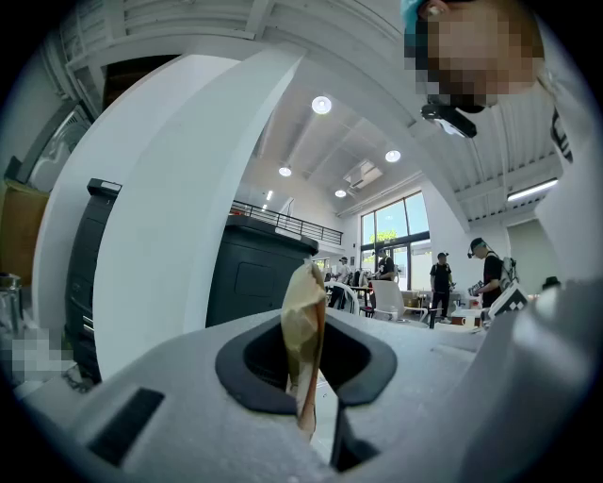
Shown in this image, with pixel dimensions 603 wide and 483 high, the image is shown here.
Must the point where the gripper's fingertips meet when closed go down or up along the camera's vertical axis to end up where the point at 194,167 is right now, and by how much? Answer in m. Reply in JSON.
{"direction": "up", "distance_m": 0.192}

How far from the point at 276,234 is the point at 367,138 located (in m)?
5.081

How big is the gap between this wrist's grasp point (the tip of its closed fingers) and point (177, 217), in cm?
26.0

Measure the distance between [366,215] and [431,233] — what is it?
311.4 centimetres

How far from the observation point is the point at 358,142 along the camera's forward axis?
4.056 m

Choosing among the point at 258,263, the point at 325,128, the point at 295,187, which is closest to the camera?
the point at 258,263

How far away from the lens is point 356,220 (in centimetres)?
644.0

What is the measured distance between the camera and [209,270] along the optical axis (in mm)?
347

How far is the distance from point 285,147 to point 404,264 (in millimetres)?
6049

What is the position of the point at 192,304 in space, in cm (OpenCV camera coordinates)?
(-21.2, 12.8, 21.9)

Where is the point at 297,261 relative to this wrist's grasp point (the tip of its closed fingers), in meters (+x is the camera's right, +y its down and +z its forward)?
(-0.033, 0.060, 0.558)

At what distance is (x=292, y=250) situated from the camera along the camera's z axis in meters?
0.659

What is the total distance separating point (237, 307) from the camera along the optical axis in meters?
0.471

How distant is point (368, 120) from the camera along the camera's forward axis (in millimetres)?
1087

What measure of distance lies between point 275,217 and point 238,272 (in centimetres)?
536.1

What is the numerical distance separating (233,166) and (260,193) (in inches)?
220.18

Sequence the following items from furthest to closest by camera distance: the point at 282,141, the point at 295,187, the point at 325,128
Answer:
the point at 295,187
the point at 282,141
the point at 325,128

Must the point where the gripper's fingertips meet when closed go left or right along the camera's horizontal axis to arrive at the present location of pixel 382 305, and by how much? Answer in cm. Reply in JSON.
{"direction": "right", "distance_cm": 84.8}

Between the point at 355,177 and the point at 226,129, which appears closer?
the point at 226,129

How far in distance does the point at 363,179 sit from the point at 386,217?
1857mm

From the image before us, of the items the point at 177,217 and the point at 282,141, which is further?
the point at 282,141

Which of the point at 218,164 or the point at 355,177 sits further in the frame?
the point at 355,177

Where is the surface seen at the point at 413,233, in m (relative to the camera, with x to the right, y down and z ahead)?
(3.802, -0.154, 4.163)

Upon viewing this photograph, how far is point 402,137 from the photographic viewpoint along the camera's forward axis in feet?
3.850

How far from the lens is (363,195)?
18.994 ft

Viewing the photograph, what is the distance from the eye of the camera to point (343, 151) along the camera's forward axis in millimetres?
4515

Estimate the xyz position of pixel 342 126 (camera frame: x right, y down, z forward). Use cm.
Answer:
(124.5, -347.3, 368.2)
